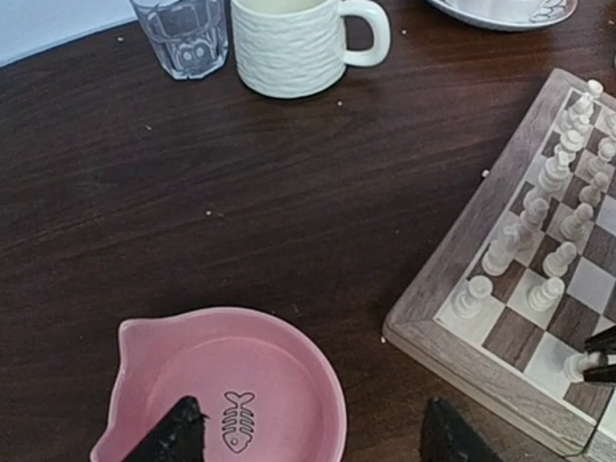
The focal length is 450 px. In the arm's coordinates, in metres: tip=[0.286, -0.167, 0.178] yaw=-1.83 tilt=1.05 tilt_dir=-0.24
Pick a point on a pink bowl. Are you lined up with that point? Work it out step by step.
Pink bowl: pixel (220, 389)
Where the gripper would land if it went straight down: (323, 448)
Error right in the picture ≈ -0.060 m
Error up in the picture ≈ 0.035 m
Picture right, in the arm's axes = (cos(yaw), sin(yaw)) = (cos(-1.83), sin(-1.83)) = (-0.256, -0.967)
Picture up, in the arm's axes = (-sin(yaw), cos(yaw)) = (0.967, -0.256)
Move = error right × picture right + error up × picture up = -0.060 × (-0.256, -0.967) + 0.035 × (0.967, -0.256) = (0.049, 0.049) m
Target = tip + move = (0.286, -0.167) + (0.049, 0.049) = (0.335, -0.118) m
Distance to move = √(0.049² + 0.049²) = 0.069 m
Lined up (within 0.02 m)? 0.069 ≥ 0.02, so no
